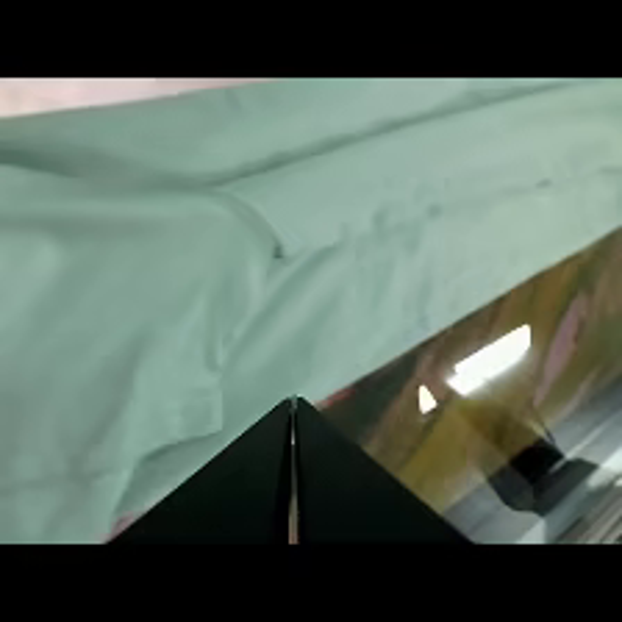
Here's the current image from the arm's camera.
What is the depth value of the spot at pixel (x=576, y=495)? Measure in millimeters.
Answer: 673 mm or so.
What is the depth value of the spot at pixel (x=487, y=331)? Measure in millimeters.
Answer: 514 mm or so.
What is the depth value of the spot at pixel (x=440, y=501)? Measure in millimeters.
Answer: 534 mm or so.
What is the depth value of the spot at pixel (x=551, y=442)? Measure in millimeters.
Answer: 633 mm or so.
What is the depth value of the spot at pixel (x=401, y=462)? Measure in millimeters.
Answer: 487 mm or so.
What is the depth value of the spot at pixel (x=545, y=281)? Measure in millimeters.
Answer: 550 mm or so.
